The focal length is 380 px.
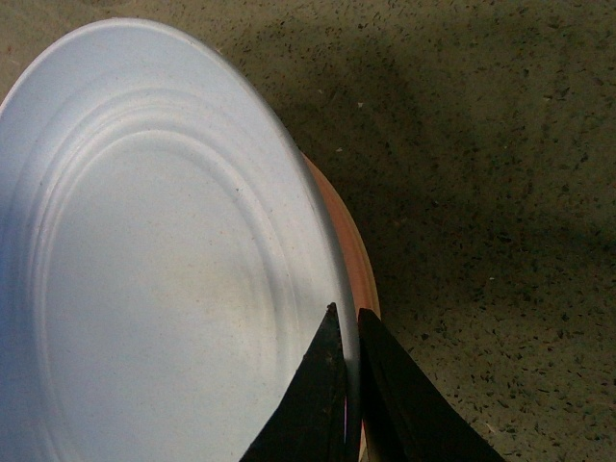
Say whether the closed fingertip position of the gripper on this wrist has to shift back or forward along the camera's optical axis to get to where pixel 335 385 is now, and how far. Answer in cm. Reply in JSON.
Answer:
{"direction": "back", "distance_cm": 2.9}

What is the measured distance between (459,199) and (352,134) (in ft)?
0.21

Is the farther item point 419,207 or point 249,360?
point 419,207

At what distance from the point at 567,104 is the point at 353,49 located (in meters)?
0.11

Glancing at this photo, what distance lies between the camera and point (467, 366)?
15.8 centimetres

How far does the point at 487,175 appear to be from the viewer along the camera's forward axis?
16.4 cm

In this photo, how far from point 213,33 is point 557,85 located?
20.8 cm

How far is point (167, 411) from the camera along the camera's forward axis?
0.14m

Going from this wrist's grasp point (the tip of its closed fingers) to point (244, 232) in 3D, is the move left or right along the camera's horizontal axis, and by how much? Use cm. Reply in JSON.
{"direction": "left", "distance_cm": 2.9}

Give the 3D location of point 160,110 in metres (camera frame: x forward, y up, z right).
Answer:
(0.145, 0.048, -0.056)

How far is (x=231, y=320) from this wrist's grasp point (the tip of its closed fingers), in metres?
0.05

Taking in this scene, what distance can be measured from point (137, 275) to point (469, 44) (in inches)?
7.04

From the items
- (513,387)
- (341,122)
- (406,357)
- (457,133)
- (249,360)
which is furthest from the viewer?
(341,122)

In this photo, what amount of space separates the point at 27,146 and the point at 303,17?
162 millimetres

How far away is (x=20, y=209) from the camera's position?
0.18 metres

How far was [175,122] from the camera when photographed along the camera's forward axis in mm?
142

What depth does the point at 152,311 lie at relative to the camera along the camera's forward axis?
0.15 meters

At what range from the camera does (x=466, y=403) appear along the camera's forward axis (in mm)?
156

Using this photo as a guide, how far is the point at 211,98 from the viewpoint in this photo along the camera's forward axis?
12.9cm

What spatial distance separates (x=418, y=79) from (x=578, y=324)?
0.417ft

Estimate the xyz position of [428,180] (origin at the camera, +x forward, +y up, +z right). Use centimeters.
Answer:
(17.5, 2.5, 5.5)

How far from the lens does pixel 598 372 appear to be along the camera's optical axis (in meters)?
0.14

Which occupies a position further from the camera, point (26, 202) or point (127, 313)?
point (26, 202)

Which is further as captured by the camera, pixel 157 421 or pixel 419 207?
pixel 419 207

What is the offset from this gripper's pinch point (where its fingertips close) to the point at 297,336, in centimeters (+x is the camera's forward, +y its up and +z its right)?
(2.0, -0.9, -1.1)

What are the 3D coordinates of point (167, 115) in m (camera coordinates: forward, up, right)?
(0.144, 0.045, -0.053)

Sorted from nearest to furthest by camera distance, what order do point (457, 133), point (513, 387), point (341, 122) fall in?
1. point (513, 387)
2. point (457, 133)
3. point (341, 122)
